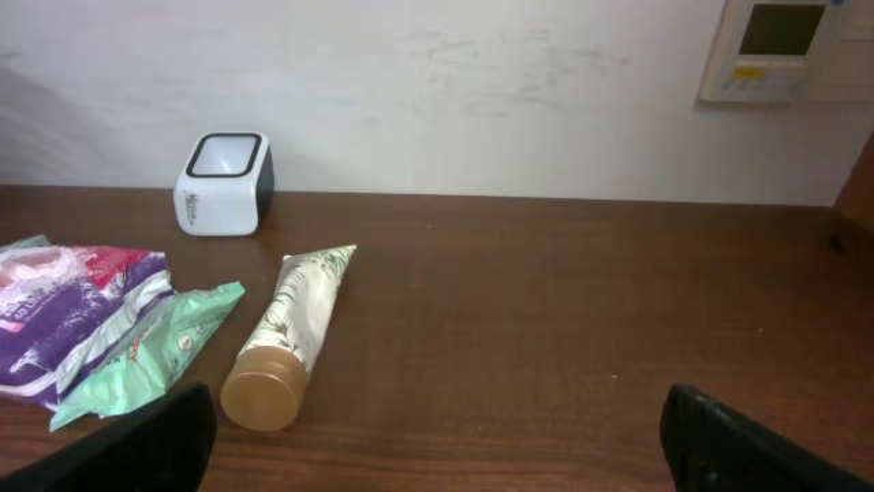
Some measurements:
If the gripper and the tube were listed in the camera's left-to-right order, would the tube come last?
no
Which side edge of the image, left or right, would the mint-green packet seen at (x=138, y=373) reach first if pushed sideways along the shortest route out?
left
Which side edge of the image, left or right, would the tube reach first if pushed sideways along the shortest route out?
left
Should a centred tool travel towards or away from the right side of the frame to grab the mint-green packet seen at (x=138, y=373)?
away from
